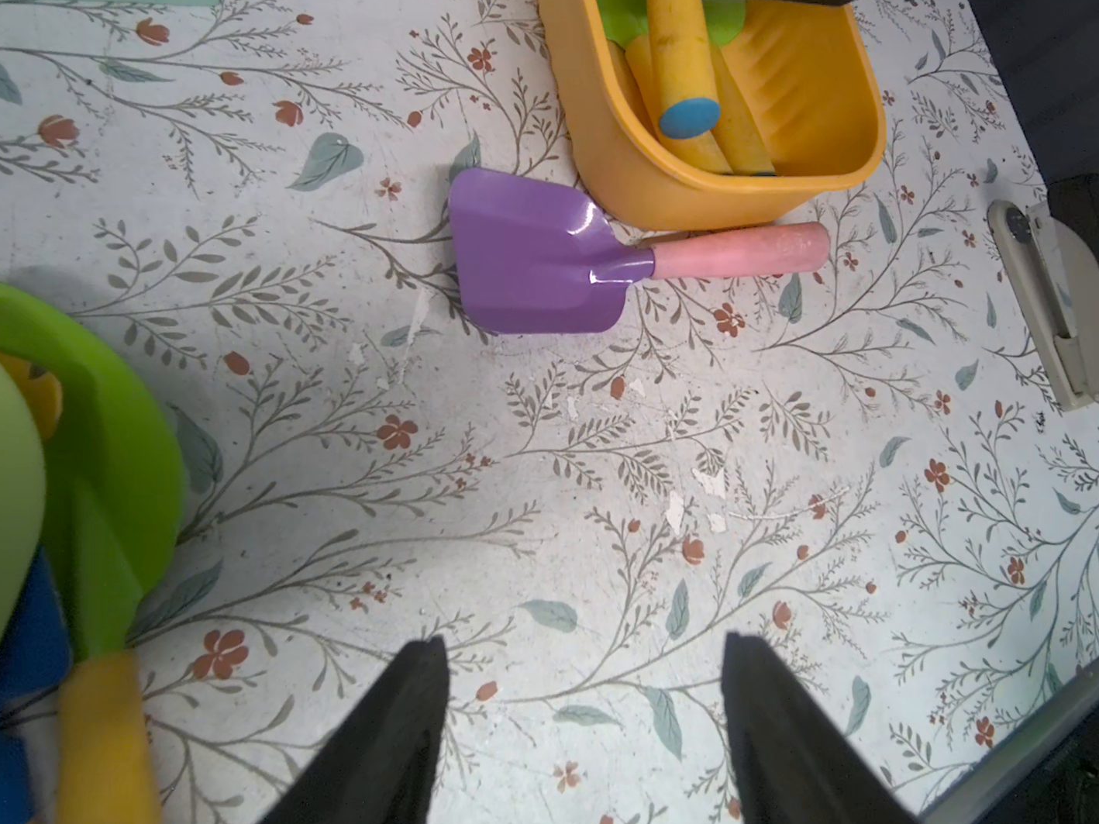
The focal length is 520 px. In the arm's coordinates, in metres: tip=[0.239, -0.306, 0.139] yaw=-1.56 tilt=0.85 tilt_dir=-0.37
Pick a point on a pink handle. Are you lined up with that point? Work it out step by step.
Pink handle: at (762, 250)
Spot straight below the gripper: (456, 601)
Error right in the picture ≈ 0.139 m
Error up in the picture ≈ 0.154 m
Picture right, in the arm's axes = (cos(yaw), sin(yaw)) = (cos(-1.56), sin(-1.56)) = (0.011, -1.000)
Picture up, in the arm's axes = (-sin(yaw), cos(yaw)) = (1.000, 0.011)
Move = error right × picture right + error up × picture up = 0.139 × (0.011, -1.000) + 0.154 × (1.000, 0.011) = (0.156, -0.137) m
New position = tip + move = (0.239, -0.306) + (0.156, -0.137) = (0.395, -0.443) m
Length of the move = √(0.156² + (-0.137)²) = 0.208 m
Lined up (within 0.02 m)? 0.208 ≥ 0.02, so no
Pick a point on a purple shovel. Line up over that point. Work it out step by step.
Purple shovel: at (545, 267)
Spot straight below the gripper: (456, 601)
Error right in the picture ≈ 0.030 m
Error up in the picture ≈ 0.136 m
Picture right, in the arm's axes = (cos(yaw), sin(yaw)) = (cos(-1.56), sin(-1.56)) = (0.011, -1.000)
Picture up, in the arm's axes = (-sin(yaw), cos(yaw)) = (1.000, 0.011)
Move = error right × picture right + error up × picture up = 0.030 × (0.011, -1.000) + 0.136 × (1.000, 0.011) = (0.136, -0.029) m
New position = tip + move = (0.239, -0.306) + (0.136, -0.029) = (0.375, -0.335) m
Length of the move = √(0.136² + (-0.029)²) = 0.139 m
Lined up before moving (within 0.02 m)? 0.139 ≥ 0.02, so no
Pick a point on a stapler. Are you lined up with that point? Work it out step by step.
Stapler: at (1062, 238)
Spot straight below the gripper: (456, 601)
Error right in the picture ≈ 0.391 m
Error up in the picture ≈ 0.207 m
Picture right, in the arm's axes = (cos(yaw), sin(yaw)) = (cos(-1.56), sin(-1.56)) = (0.011, -1.000)
Picture up, in the arm's axes = (-sin(yaw), cos(yaw)) = (1.000, 0.011)
Move = error right × picture right + error up × picture up = 0.391 × (0.011, -1.000) + 0.207 × (1.000, 0.011) = (0.211, -0.389) m
New position = tip + move = (0.239, -0.306) + (0.211, -0.389) = (0.450, -0.695) m
Length of the move = √(0.211² + (-0.389)²) = 0.443 m
Lined up (within 0.02 m)? 0.443 ≥ 0.02, so no
